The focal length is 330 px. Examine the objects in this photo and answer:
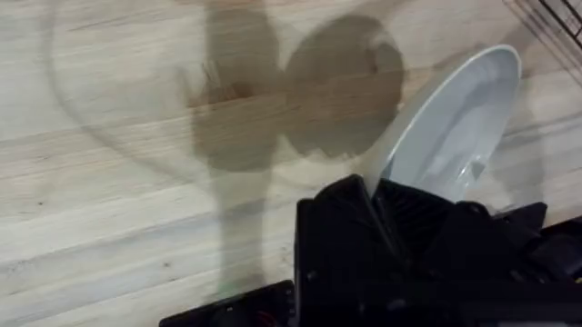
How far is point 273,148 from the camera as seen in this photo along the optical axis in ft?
1.39

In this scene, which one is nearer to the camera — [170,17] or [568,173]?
[170,17]

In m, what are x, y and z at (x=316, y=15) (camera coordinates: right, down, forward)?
(0.032, -0.171, 0.375)

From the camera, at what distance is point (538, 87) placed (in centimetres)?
51.4

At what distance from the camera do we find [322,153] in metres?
0.45

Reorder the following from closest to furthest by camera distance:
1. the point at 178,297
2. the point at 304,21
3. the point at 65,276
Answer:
the point at 304,21, the point at 65,276, the point at 178,297

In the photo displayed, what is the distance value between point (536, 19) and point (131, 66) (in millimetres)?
535

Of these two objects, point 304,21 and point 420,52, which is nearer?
point 304,21

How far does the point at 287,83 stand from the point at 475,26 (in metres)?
0.27

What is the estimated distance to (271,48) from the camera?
37.5cm

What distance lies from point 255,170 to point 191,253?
0.14 metres

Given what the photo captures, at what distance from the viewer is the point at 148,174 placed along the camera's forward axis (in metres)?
0.39

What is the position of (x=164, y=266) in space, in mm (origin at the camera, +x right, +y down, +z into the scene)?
(-165, 133, 441)

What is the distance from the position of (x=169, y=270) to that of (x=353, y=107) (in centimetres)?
32.7

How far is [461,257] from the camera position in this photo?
0.421 feet

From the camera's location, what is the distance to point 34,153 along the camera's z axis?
345 mm

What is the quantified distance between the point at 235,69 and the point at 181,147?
0.360ft

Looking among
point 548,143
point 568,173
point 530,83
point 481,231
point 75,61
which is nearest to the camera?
point 481,231

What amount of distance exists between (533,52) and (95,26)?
57.0 centimetres

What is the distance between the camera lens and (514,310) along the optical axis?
0.334 ft

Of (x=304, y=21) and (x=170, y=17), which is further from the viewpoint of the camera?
(x=304, y=21)

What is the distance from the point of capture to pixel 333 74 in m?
0.41

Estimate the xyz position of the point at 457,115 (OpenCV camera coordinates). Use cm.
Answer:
(11.5, -3.4, 22.4)
